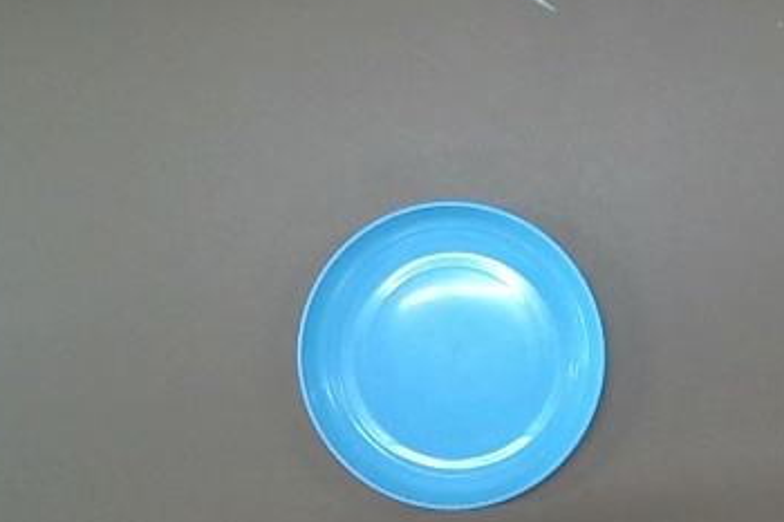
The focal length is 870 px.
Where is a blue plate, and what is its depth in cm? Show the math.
Position in the image: (451, 352)
Edge pixels: (296, 356), (605, 356)
Size in the image = 605 - 296 = 309 px
Physical size ≈ 19.9 cm
Distance = focal length × physical size / size in the image = 870 × 19.9 / 309 = 56.0 cm
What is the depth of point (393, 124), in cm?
57.7
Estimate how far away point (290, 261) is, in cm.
58.3
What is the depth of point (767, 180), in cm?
57.2
